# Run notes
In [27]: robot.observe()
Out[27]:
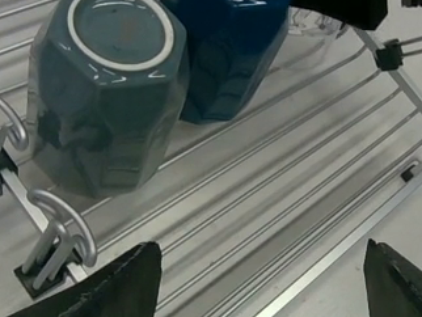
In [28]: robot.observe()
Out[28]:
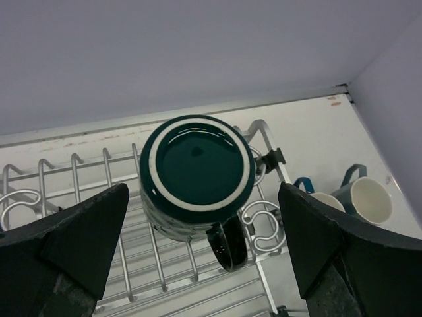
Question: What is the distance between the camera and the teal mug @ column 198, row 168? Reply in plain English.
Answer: The distance between the camera and the teal mug @ column 198, row 168 comes out to 178 mm.

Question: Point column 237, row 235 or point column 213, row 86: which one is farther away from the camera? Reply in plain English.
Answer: Given point column 237, row 235 and point column 213, row 86, the farther one from the lens is point column 213, row 86.

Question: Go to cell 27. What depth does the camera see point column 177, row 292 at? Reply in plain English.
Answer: Measured from the camera, point column 177, row 292 is 359 mm away.

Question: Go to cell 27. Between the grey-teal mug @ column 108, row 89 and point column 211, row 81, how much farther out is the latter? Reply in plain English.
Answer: The additional distance from the camera to point column 211, row 81, beyond the grey-teal mug @ column 108, row 89, is 85 mm.

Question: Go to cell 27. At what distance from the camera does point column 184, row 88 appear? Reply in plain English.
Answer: Point column 184, row 88 lies at roughly 267 mm from the camera.

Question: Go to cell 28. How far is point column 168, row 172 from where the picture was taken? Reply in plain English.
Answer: The estimated depth of point column 168, row 172 from the camera is 173 mm.

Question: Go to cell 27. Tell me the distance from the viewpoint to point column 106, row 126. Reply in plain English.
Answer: The estimated depth of point column 106, row 126 from the camera is 254 mm.

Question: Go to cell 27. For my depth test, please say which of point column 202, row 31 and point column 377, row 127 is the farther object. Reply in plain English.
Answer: Comparing how far point column 202, row 31 and point column 377, row 127 are from the camera, the farther is point column 377, row 127.

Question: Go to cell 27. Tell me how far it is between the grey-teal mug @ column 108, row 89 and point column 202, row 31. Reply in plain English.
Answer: From the grey-teal mug @ column 108, row 89 to point column 202, row 31 it is 80 mm.

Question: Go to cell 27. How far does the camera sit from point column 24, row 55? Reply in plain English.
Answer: The image puts point column 24, row 55 at a depth of 405 mm.

